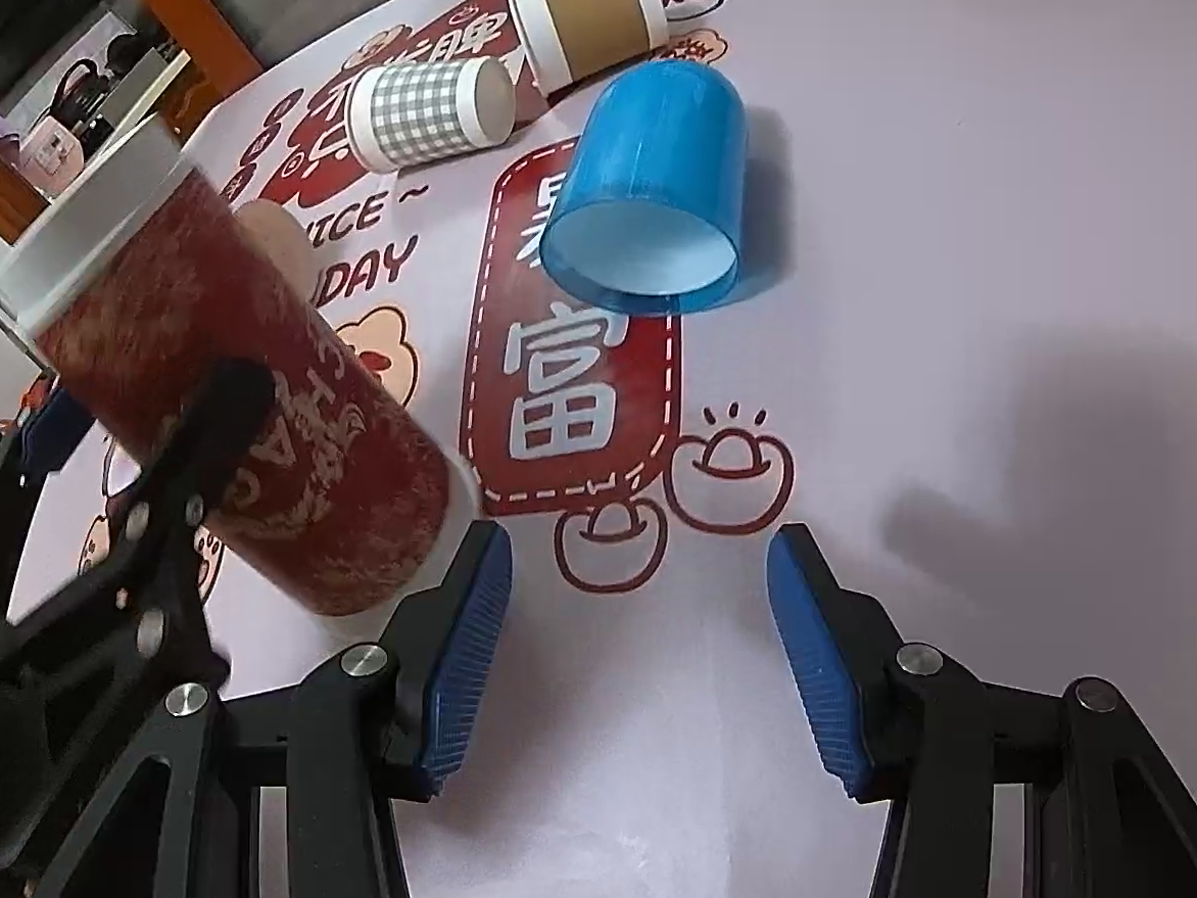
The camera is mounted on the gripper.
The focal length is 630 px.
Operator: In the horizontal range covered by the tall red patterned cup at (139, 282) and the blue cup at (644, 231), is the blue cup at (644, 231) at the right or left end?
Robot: right
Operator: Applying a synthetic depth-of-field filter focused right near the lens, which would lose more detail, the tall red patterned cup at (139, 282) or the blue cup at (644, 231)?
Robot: the blue cup
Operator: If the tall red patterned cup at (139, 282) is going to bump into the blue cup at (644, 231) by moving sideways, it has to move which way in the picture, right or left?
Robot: right
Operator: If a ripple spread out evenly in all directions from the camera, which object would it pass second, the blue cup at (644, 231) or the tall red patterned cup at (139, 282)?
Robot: the blue cup
